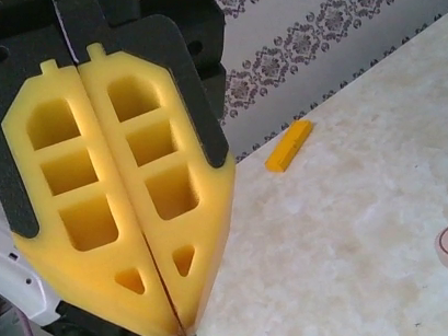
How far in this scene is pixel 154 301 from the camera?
0.283 ft

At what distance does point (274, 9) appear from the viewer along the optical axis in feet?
2.228

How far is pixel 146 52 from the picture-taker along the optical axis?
0.327ft

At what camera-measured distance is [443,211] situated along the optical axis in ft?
1.433

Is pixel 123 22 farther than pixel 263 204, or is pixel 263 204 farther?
pixel 263 204

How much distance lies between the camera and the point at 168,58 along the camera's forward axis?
3.95 inches

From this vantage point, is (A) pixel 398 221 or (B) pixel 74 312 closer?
(B) pixel 74 312

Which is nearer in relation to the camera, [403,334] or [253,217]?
[403,334]

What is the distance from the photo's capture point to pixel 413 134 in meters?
0.536

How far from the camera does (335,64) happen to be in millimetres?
747

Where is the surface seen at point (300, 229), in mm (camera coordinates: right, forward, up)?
(89, 517, -73)

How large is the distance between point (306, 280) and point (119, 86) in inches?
15.79

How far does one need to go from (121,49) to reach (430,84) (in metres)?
0.571

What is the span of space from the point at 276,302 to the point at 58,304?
8.78 inches

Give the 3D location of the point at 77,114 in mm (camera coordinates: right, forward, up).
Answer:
(-32, 92, 12)

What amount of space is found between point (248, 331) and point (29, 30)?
40.6cm

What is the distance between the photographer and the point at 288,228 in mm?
530

